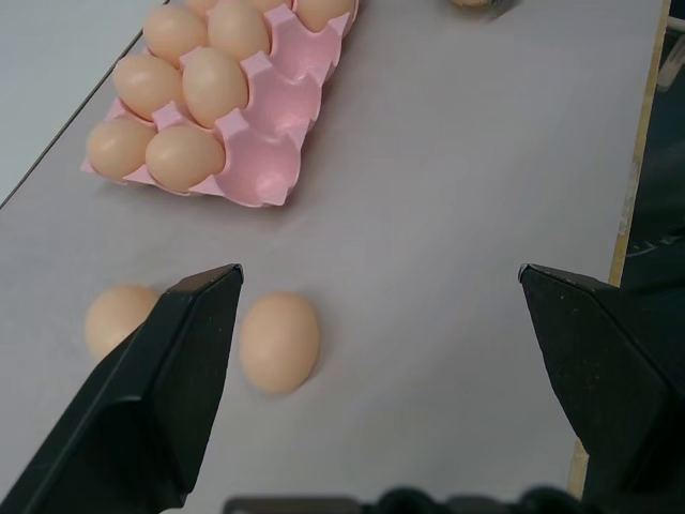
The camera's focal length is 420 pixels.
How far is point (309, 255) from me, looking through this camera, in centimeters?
It's roughly 23.9 cm from the lens.

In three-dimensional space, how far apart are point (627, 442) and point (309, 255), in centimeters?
About 18.8 cm, straight-line.

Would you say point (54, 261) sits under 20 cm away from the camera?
Nope

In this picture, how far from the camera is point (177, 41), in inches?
Looks like 10.8 in.

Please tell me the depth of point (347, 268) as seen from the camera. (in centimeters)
23.1 cm, roughly.

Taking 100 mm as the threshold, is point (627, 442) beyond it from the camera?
Nope

